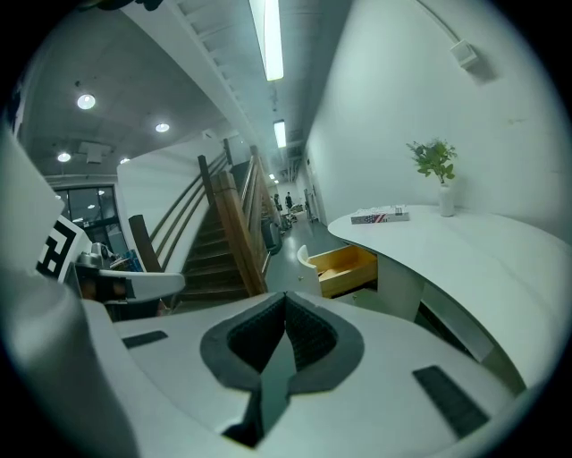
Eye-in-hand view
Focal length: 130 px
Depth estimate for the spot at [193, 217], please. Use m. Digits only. 2.39
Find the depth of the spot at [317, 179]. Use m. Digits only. 2.99
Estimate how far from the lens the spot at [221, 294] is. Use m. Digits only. 1.41
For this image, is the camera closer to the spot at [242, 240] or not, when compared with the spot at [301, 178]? Yes
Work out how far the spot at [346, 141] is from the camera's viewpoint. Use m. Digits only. 1.25
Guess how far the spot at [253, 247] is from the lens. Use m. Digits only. 1.21
